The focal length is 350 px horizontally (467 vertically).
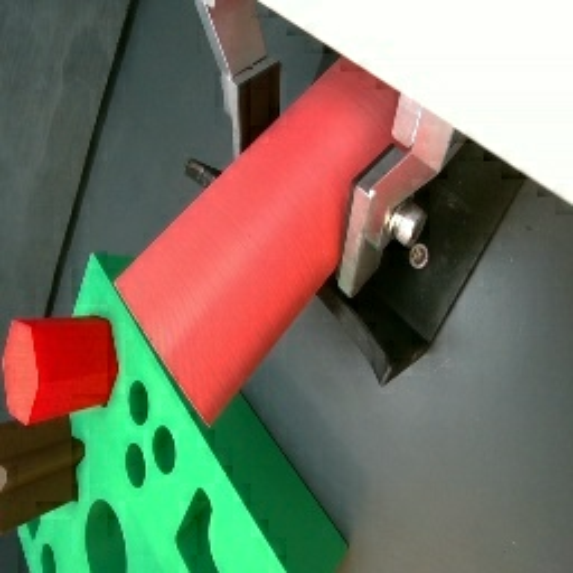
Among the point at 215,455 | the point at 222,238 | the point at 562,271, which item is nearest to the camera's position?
the point at 222,238

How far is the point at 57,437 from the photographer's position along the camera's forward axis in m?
0.266

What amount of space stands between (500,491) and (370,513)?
66 millimetres

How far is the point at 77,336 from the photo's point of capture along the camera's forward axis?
227 mm

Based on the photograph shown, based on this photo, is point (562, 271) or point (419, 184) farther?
point (562, 271)

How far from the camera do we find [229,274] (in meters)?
0.113

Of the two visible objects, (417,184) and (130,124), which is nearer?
(417,184)

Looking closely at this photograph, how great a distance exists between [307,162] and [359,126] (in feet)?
0.080

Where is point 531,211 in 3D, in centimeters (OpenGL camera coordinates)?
(11.4, 2.6, -15.7)

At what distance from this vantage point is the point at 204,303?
0.111m

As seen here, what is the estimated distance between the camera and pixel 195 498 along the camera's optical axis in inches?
8.10

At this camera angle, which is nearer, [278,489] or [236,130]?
[236,130]

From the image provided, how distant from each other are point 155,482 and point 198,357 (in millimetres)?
143

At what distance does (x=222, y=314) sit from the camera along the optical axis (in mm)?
112

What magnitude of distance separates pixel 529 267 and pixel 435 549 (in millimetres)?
114

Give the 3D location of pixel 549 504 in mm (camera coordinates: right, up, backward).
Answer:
(119, -71, -153)

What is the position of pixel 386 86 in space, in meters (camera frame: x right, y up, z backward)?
(0.042, 0.060, -0.138)

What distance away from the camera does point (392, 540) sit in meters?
0.189

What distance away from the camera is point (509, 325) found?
0.162m

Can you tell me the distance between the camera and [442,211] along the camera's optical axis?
0.171 meters

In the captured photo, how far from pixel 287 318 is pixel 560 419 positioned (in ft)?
0.416

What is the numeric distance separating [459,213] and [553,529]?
0.112 meters

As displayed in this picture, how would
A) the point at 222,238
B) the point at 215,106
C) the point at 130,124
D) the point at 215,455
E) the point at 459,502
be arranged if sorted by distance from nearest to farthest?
the point at 222,238, the point at 459,502, the point at 215,455, the point at 215,106, the point at 130,124
